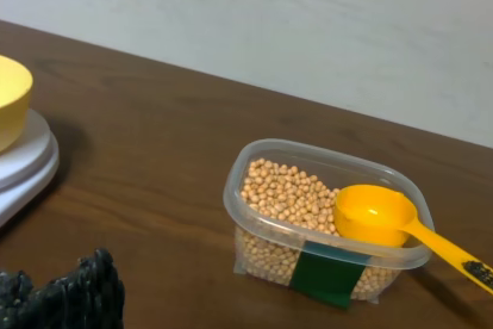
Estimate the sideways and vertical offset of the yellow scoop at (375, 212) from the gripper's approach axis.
right: 5.7cm; down: 10.7cm

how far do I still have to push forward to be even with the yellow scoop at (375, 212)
approximately 19.6cm

